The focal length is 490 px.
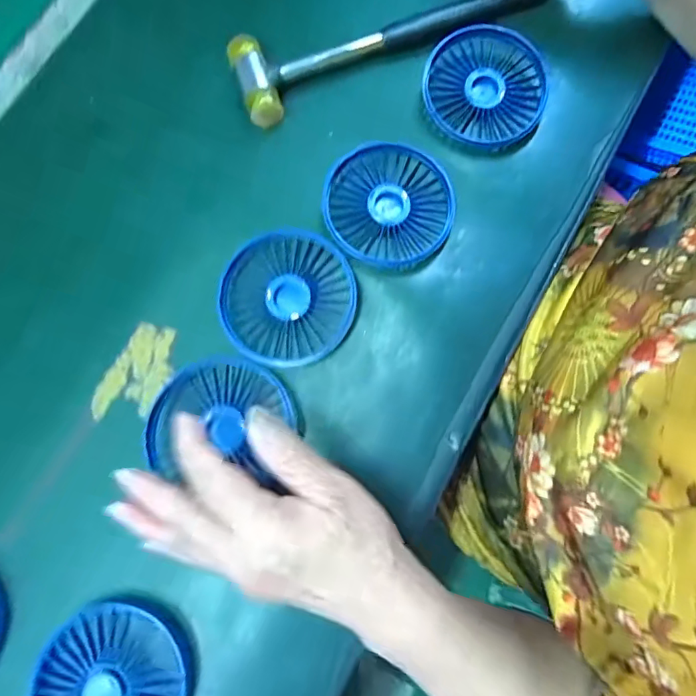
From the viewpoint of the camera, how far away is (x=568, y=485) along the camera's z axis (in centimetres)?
22.2

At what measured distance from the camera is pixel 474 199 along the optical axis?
34.1cm

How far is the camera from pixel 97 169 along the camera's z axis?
14.96 inches

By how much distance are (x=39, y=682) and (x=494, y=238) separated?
1.262ft

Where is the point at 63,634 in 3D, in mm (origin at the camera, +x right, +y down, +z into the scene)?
(-161, 163, 327)

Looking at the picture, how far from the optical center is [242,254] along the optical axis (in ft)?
1.096

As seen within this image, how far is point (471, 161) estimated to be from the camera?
0.341m

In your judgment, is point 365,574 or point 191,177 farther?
point 191,177

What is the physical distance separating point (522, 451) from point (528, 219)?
17.4 centimetres

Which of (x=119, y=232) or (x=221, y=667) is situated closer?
(x=221, y=667)

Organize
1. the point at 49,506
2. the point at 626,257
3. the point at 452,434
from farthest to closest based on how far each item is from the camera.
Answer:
the point at 49,506
the point at 452,434
the point at 626,257

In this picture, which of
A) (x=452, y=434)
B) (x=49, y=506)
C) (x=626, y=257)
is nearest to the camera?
(x=626, y=257)

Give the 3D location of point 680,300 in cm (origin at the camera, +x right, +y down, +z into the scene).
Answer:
(15.3, -2.2, 21.0)

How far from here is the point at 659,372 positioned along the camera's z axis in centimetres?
20.1

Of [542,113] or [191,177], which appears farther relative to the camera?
[191,177]

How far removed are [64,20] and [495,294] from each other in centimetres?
38.8

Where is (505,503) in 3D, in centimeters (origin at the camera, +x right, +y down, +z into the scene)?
(11.7, 11.2, 36.4)

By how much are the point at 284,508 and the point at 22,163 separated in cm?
32.5

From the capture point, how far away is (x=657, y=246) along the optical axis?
9.04 inches

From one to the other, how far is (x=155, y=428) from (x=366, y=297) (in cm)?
15.4

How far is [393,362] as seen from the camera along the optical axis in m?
0.331

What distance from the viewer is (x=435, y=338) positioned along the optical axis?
0.336 metres

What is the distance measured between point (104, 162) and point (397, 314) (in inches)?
9.73
